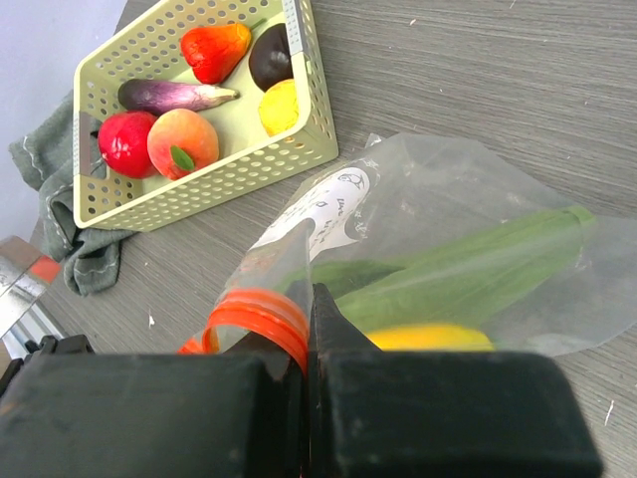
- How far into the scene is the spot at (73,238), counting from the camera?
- About 19.5in.
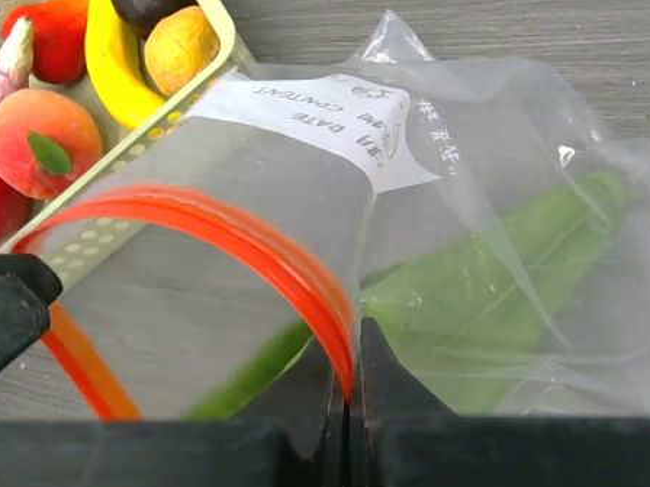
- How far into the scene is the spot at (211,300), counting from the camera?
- About 14.8in.
